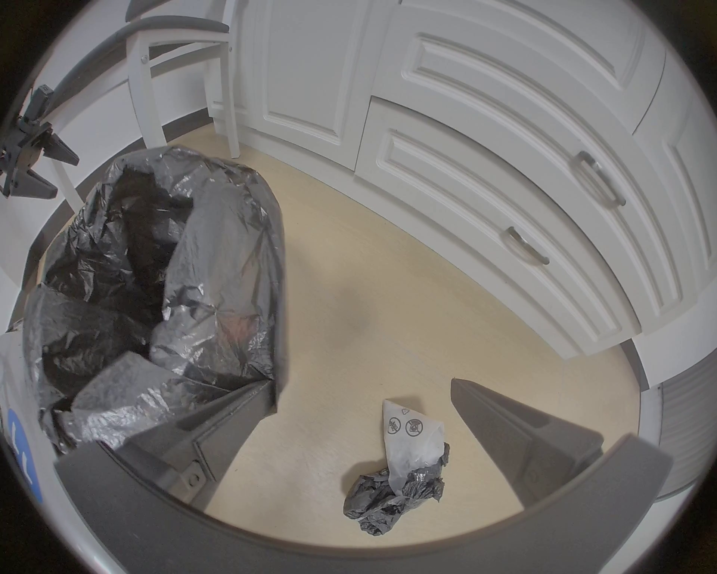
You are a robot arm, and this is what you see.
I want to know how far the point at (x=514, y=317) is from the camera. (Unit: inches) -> about 16.6 inches
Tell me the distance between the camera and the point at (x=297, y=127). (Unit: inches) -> about 15.9 inches
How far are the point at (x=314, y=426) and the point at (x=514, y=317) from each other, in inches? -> about 20.5 inches
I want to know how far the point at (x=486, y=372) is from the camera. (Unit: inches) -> about 13.2 inches
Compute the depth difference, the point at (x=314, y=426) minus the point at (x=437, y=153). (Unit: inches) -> about -1.8 inches
